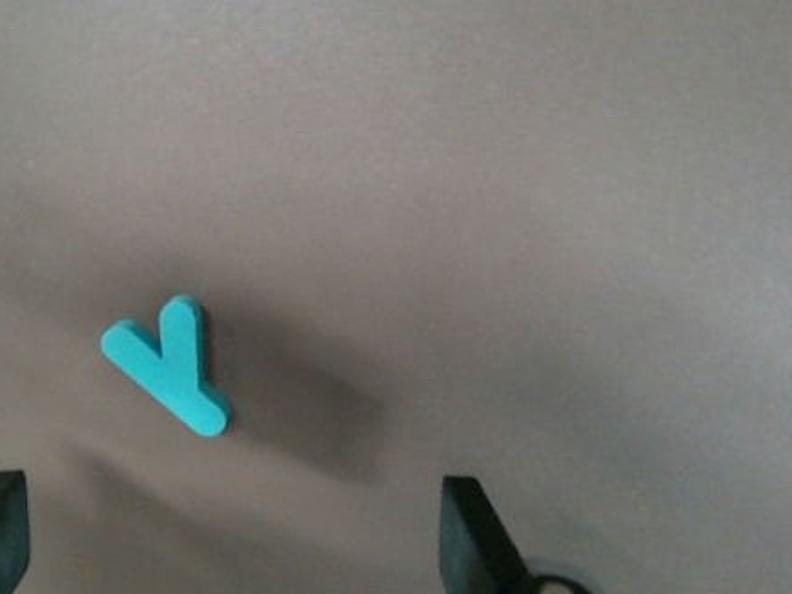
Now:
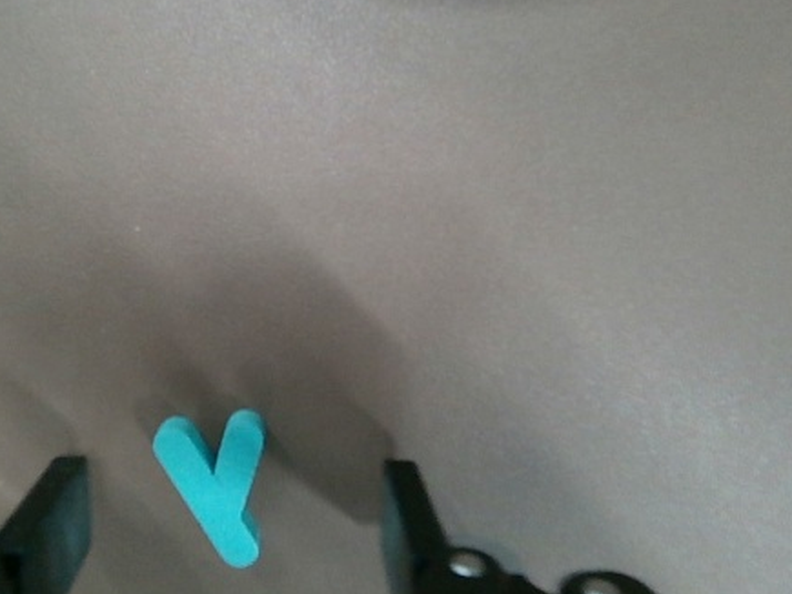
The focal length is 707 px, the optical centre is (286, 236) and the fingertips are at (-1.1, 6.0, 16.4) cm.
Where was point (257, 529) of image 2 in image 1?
[218, 396]
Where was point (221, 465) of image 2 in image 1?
[166, 348]
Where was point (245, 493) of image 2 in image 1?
[195, 365]
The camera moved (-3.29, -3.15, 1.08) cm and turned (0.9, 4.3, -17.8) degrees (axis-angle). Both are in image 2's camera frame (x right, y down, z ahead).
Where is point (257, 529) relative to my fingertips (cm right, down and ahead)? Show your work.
Match in image 1: (218, 396)
Lens distortion: small
Without the rotation = (218, 396) rotated by (-0.9, -4.3, 17.8) degrees = (116, 372)
Parallax in y = 372 − 529 = -157 px
Pixels from centre = 372 − 236 = 136 px
Depth = (focal length × move down − pixels from centre × move ahead) ÷ parallax = (707 × (-3.15) − 136 × 1.08) ÷ (-157) = (-2227.05 − 146.88) ÷ (-157) = -2373.93 ÷ (-157) = 15.1 cm
Right of the camera = (x − centre x) × depth ÷ focal length = (257 − 286) × 15.1 ÷ 707 = -0.6 cm
Down from the camera = (y − centre y) × depth ÷ focal length = (529 − 236) × 15.1 ÷ 707 = 6.3 cm
Offset = (right, down, depth) − fingertips = (-0.6, 6.3, 15.1) − (-1.1, 6.0, 16.4) = (0.5, 0.3, -1.3) cm
Would the fingertips close on that exact spot? yes
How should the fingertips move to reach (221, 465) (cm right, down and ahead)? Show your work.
Match in image 1: (166, 348)
Lens distortion: small
Without the rotation = (166, 348) rotated by (-0.9, -4.3, 17.8) degrees = (80, 310)
Parallax in y = 310 − 465 = -155 px
Pixels from centre = 310 − 236 = 74 px
Depth = (focal length × move down − pixels from centre × move ahead) ÷ parallax = (707 × (-3.15) − 74 × 1.08) ÷ (-155) = (-2227.05 − 79.92) ÷ (-155) = -2306.97 ÷ (-155) = 14.9 cm
Right of the camera = (x − centre x) × depth ÷ focal length = (221 − 286) × 14.9 ÷ 707 = -1.4 cm
Down from the camera = (y − centre y) × depth ÷ focal length = (465 − 236) × 14.9 ÷ 707 = 4.8 cm
Offset = (right, down, depth) − fingertips = (-1.4, 4.8, 14.9) − (-1.1, 6.0, 16.4) = (-0.3, -1.2, -1.5) cm
Would the fingertips close on that exact spot? maybe
